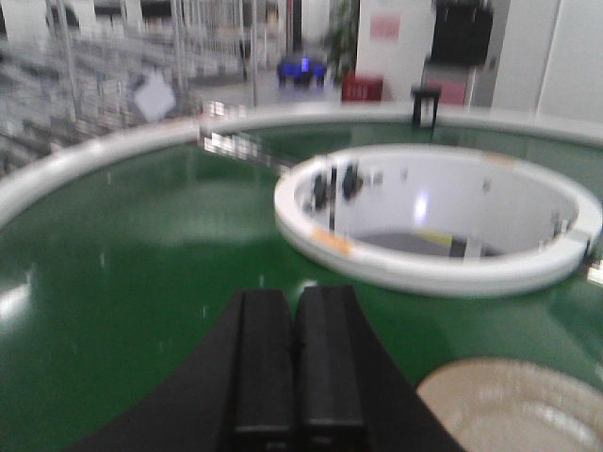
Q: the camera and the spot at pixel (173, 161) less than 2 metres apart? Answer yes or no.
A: yes
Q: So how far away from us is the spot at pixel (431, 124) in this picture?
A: I'd say 1.517 metres.
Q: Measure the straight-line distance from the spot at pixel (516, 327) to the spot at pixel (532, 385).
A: Around 0.148 metres, point to point.
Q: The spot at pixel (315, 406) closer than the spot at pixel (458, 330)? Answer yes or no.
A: yes
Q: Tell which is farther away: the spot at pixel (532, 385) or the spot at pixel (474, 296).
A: The spot at pixel (474, 296) is farther.
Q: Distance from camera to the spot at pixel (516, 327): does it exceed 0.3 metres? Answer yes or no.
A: yes
